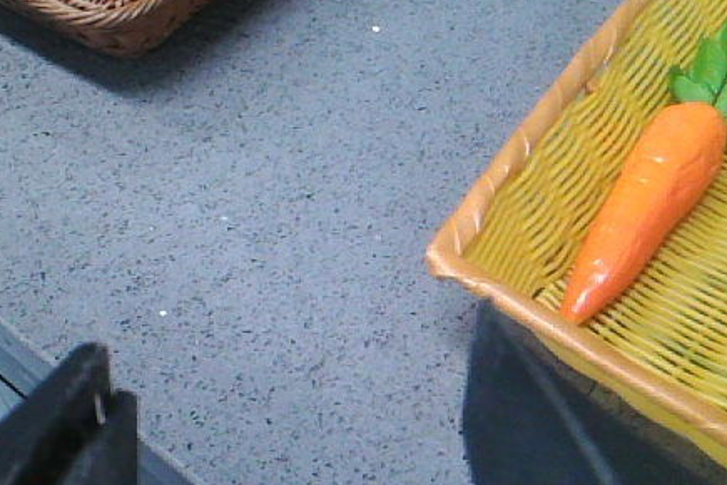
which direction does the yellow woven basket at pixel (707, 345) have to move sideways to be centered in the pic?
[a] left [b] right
a
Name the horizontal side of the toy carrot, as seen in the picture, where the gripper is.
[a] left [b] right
a
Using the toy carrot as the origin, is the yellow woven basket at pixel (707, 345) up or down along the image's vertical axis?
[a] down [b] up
a
